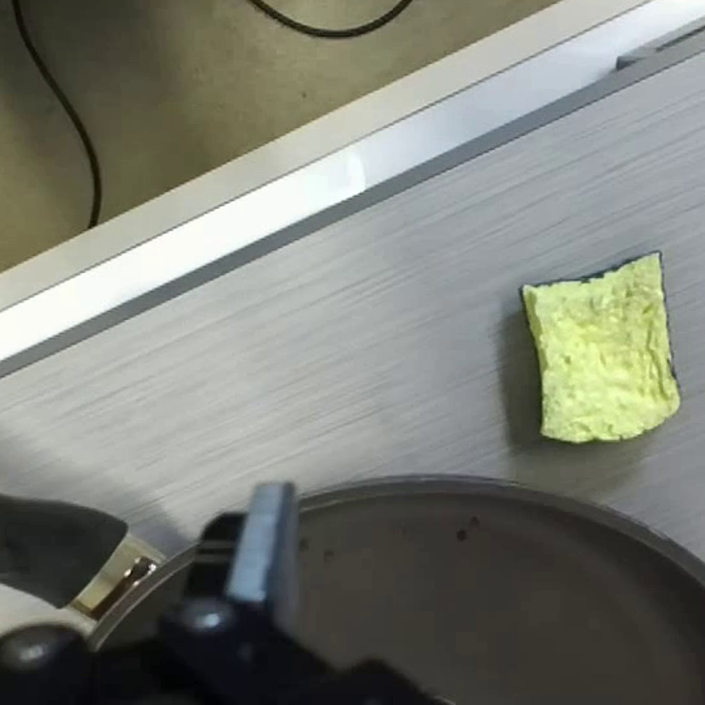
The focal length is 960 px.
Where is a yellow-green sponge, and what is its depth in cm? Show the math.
Location: (599, 354)
Opposite edges: (590, 276), (614, 441)
Span in the image = √((614 - 590)² + (441 - 276)²) = 167 px
Physical span ≈ 6.4 cm
Distance = focal length × physical span / span in the image = 960 × 6.4 / 167 = 36.8 cm
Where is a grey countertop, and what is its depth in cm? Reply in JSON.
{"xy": [346, 321], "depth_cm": 37.1}
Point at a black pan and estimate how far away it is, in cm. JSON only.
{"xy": [504, 582], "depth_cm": 41.2}
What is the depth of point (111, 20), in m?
1.274
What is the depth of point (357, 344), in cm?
37.4
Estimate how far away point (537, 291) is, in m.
0.353
